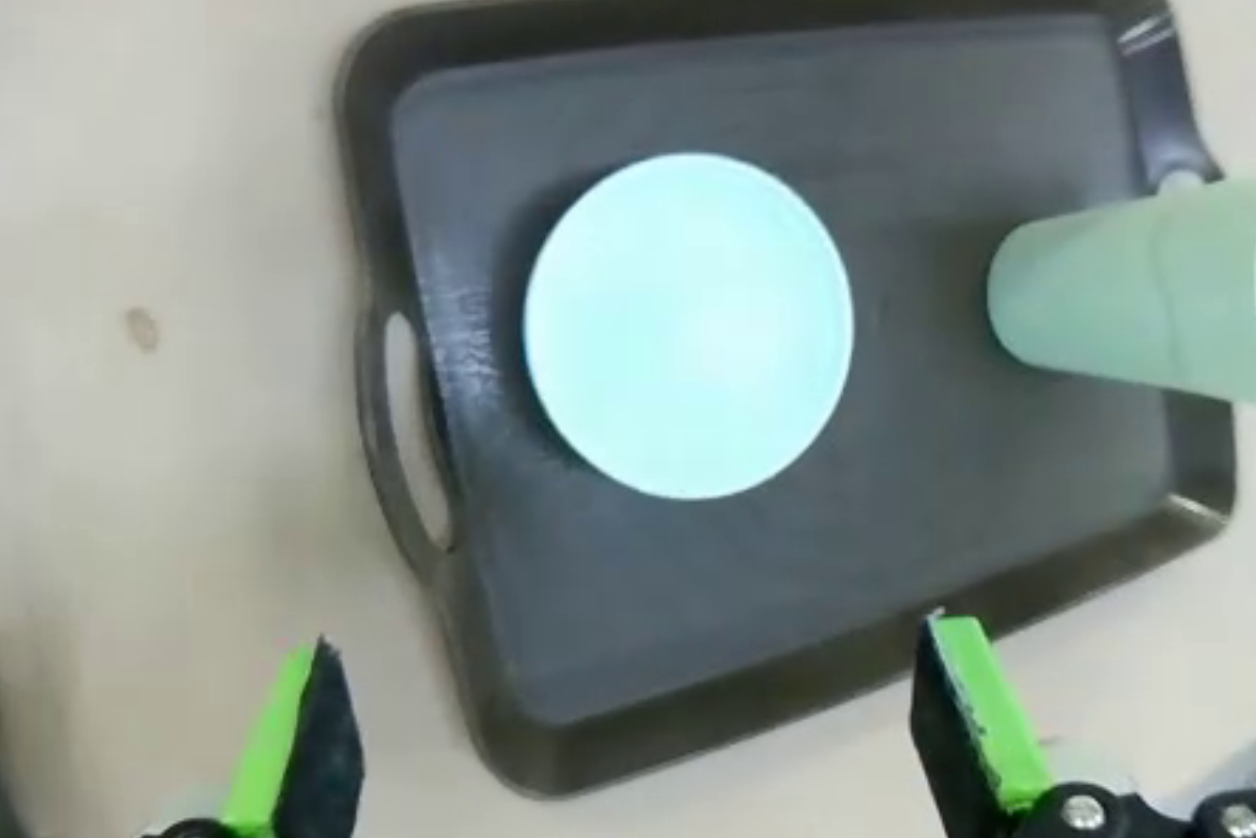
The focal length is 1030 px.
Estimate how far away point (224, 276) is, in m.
0.334
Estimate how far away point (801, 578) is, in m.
0.415
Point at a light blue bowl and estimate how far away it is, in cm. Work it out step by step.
Position in the image: (688, 324)
Opposite edges: (687, 154), (687, 499)
Size in the image = 499 - 154 = 345 px
Physical size ~ 11.4 cm
Depth = focal length * physical size / size in the image = 1030 * 11.4 / 345 = 34.0 cm
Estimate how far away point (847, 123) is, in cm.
41.9
